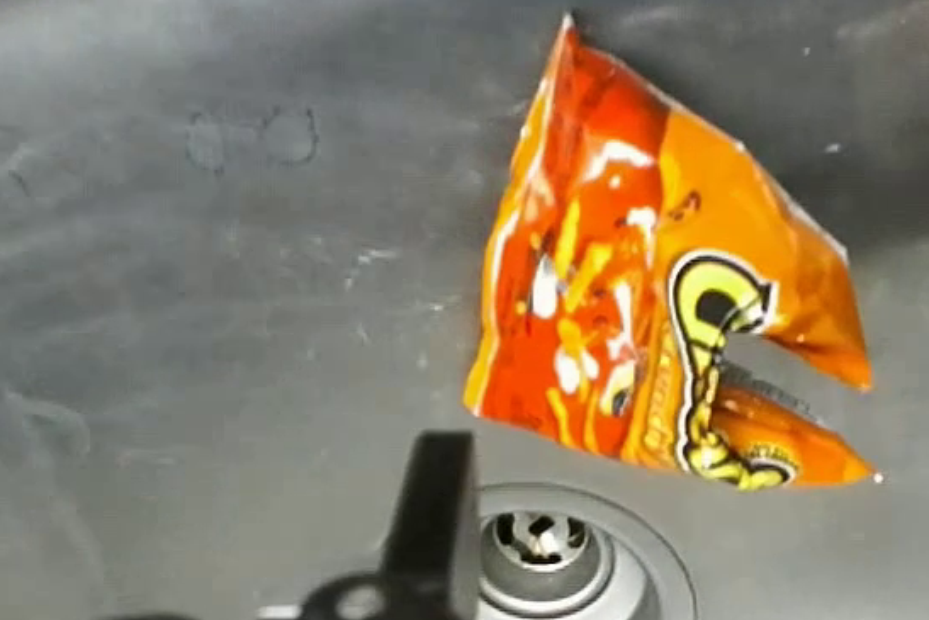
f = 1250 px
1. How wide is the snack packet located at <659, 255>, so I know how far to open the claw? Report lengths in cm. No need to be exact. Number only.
9
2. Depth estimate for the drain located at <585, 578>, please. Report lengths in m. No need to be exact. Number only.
0.46
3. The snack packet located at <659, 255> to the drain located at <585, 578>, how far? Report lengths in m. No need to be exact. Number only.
0.20
